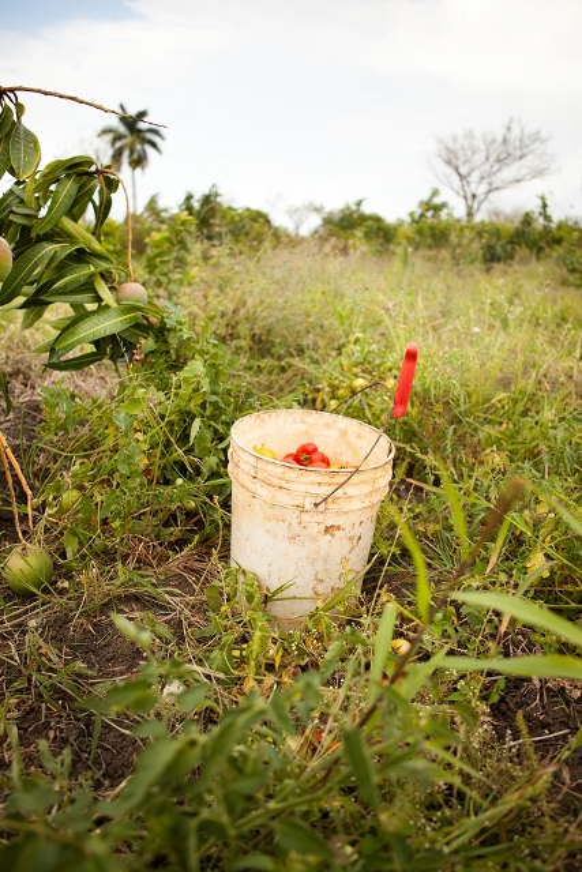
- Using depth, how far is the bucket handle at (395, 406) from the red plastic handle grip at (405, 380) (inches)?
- Straight line: 2 inches.
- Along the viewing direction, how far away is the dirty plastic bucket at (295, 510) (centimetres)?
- Roughly 131 centimetres from the viewpoint.
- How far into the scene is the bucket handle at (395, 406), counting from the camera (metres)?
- Somewhere near 1.22 metres.
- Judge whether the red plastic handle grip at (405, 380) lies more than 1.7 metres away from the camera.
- no
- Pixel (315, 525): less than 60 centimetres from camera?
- no
